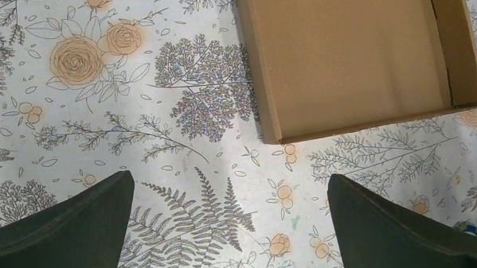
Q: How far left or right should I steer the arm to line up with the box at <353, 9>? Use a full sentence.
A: The horizontal offset in the image from the tool tip to the box at <353, 9> is 110mm right.
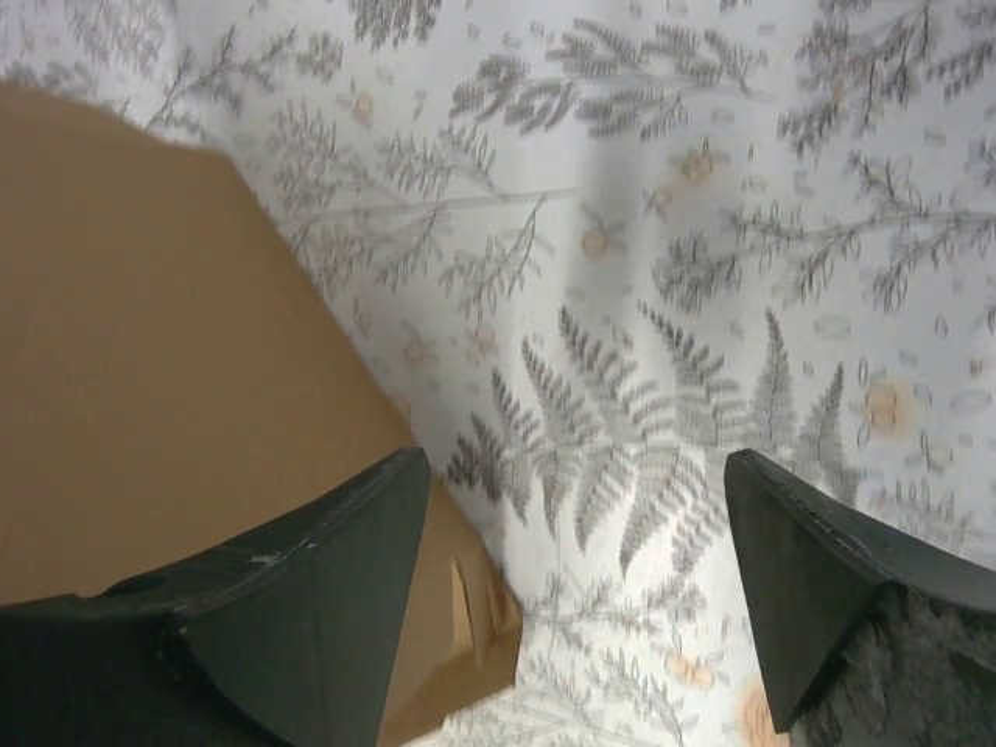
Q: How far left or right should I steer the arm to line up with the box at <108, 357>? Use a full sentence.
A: The horizontal offset in the image from the tool tip to the box at <108, 357> is 120mm left.
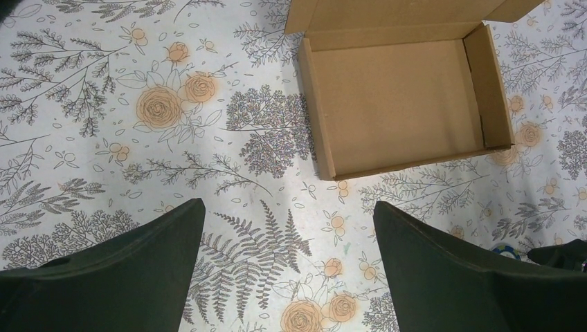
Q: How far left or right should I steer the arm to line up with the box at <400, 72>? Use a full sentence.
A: The horizontal offset in the image from the tool tip to the box at <400, 72> is 115mm right.
